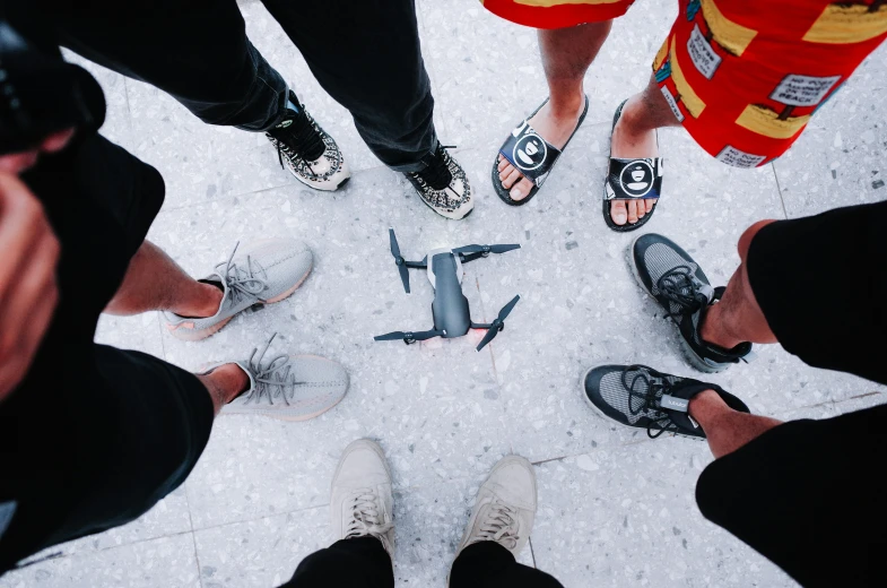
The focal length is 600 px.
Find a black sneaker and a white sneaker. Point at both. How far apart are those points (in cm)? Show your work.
Black sneaker: at (649, 398), depth ~ 102.6 cm
White sneaker: at (363, 495), depth ~ 101.1 cm
Difference across the image ~ 51.2 cm
Depth difference = 102.6 - 101.1 = 1.5 cm
Total distance = sqrt(difference across the image**2 + depth difference**2) = sqrt(51.2**2 + 1.5**2) = 51.2 cm
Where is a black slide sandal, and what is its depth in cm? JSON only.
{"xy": [635, 184], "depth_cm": 108.9}
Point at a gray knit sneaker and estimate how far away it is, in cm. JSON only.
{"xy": [248, 284], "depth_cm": 105.8}
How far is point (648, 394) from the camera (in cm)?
103.2
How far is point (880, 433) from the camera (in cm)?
63.0
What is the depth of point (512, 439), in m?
1.084
